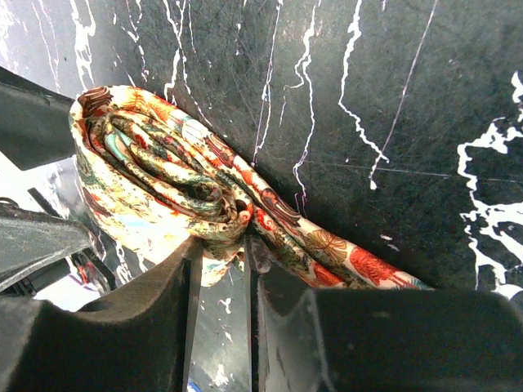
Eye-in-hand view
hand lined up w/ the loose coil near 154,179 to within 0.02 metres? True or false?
false
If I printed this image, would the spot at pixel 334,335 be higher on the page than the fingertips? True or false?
false
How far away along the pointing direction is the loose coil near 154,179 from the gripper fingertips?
0.011 metres
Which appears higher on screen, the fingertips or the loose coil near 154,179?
the loose coil near 154,179
